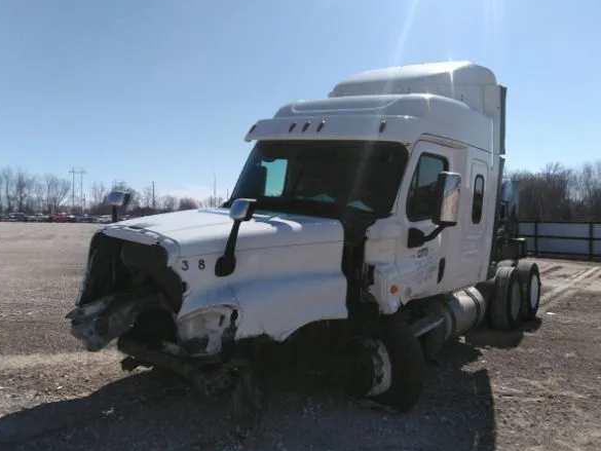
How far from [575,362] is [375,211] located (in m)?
3.84

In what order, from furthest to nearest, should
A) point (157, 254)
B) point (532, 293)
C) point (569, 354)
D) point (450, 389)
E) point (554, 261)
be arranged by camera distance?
point (554, 261) → point (532, 293) → point (569, 354) → point (450, 389) → point (157, 254)

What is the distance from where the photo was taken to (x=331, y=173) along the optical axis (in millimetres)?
5589

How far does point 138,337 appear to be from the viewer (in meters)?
5.05

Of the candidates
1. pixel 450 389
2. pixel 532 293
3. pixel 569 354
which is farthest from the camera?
pixel 532 293

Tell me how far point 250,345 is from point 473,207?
12.3 ft

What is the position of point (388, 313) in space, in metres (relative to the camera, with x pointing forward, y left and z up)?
(5.25, -0.81, -0.81)

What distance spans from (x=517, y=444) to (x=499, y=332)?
14.7ft

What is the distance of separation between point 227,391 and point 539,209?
201 feet

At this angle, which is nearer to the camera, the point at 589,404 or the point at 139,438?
the point at 139,438

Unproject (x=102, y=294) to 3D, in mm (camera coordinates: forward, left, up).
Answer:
(5123, 1770, -614)

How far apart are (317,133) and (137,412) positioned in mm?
3144

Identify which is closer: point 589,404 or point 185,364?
point 185,364

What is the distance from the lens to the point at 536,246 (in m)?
23.9

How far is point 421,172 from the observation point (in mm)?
5741

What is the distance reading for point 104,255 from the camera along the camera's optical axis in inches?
200

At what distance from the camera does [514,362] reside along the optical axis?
7253 millimetres

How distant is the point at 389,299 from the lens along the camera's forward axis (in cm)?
529

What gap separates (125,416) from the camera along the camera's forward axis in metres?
5.09

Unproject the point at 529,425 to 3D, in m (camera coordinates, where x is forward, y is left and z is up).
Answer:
(5.18, -2.08, -1.82)

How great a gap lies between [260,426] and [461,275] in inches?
128

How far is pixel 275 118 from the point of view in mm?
6312

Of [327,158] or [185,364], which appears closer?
[185,364]
